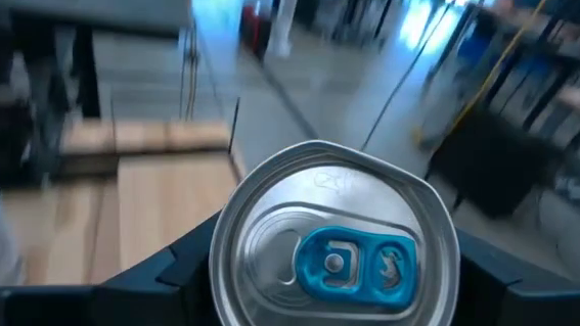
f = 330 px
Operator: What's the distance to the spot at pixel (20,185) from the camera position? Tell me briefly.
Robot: 0.5 meters.
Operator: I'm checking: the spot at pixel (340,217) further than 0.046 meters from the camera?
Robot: Yes.
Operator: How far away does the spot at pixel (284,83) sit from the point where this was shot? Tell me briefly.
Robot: Around 3.1 meters.
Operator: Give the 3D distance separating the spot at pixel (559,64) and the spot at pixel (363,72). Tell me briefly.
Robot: Estimated: 1.9 meters.
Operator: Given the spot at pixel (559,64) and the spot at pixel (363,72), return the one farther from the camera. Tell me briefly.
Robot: The spot at pixel (363,72), I'd say.
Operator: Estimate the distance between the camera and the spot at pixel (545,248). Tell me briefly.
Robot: Looks like 2.1 meters.
